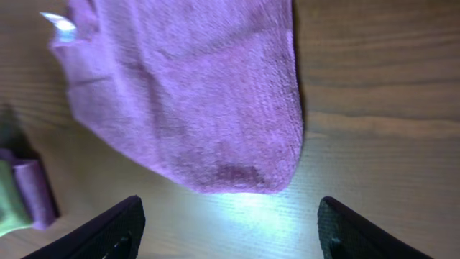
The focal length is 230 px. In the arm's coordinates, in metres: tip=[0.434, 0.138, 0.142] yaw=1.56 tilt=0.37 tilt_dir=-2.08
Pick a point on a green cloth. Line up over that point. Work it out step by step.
Green cloth: at (15, 218)
Where the gripper would land: (274, 132)
Gap right in the picture ≈ -0.385 m
Gap up in the picture ≈ -0.168 m
Picture right, in the arm's axes = (cos(yaw), sin(yaw)) = (cos(1.56), sin(1.56)) = (0.011, 1.000)
Picture up, in the arm's axes = (-sin(yaw), cos(yaw)) = (-1.000, 0.011)
Move = gap right · picture right + gap up · picture up = -0.385 · (0.011, 1.000) + (-0.168) · (-1.000, 0.011) = (0.164, -0.387) m
Goal = tip + move = (0.434, 0.138) + (0.164, -0.387) = (0.598, -0.249) m
Length of the move = √(0.164² + (-0.387)²) = 0.420 m
Already lined up (within 0.02 m)? 0.420 ≥ 0.02, so no
